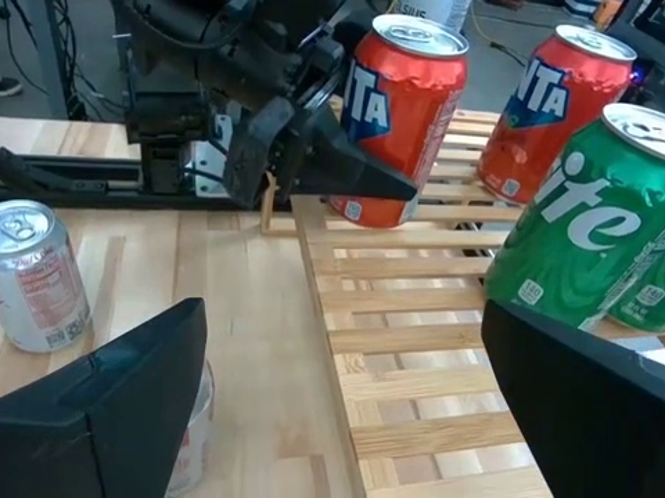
[INFO] the red can at (577,74) lateral displacement from the gripper axis: 157mm right
[INFO] the green can at (626,192) lateral displacement from the gripper axis: 122mm right
[INFO] gripper-frame vertical shift to the green can at (626,192): 10mm up
[INFO] Cam view up-or-down from the tool axis for the red can at (577,74): up
